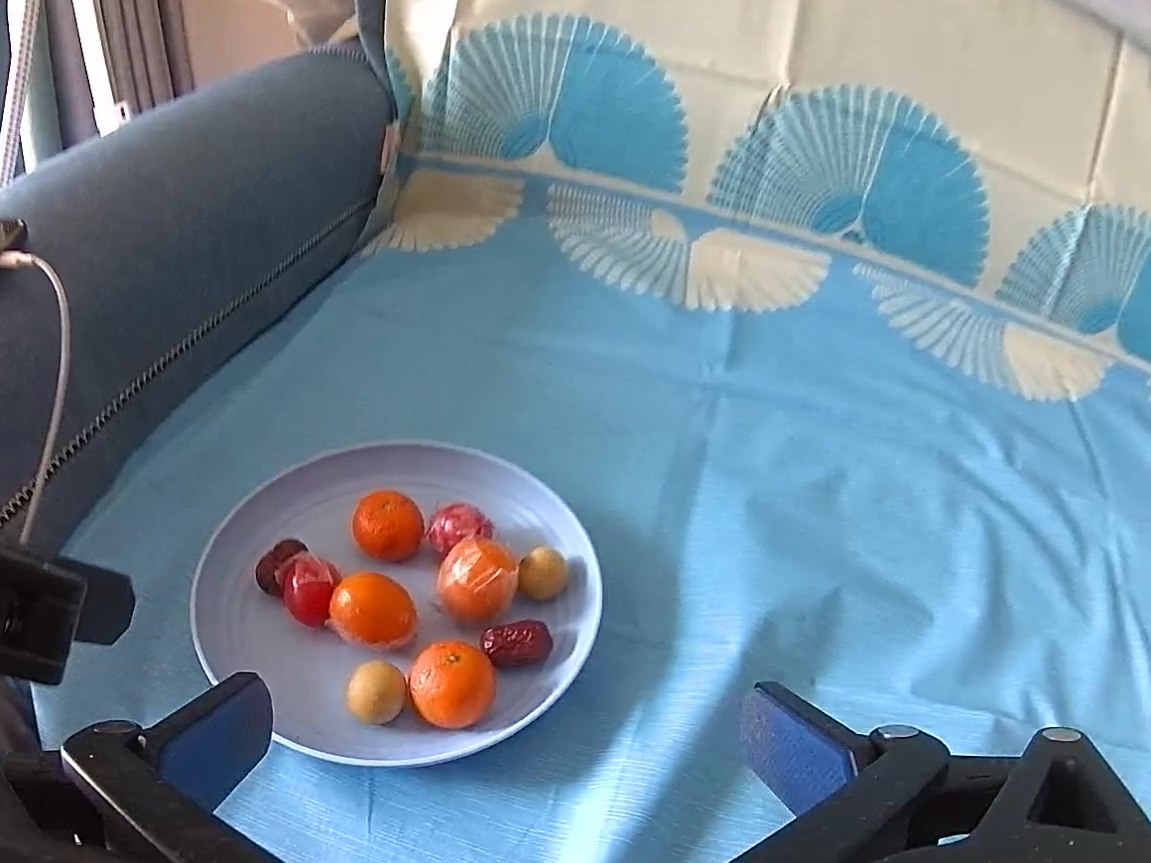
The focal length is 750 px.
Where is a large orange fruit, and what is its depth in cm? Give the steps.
Pixel: (373, 608)
Edge pixels: (331, 596), (417, 624)
Size in pixels = sqrt((417 - 331)^2 + (624 - 596)^2) = 90 px
Actual size: about 4.1 cm
Depth = focal length * actual size / size in pixels = 750 * 4.1 / 90 = 34.2 cm
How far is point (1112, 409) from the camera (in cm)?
49.4
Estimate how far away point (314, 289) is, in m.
0.608
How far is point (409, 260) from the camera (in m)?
0.624
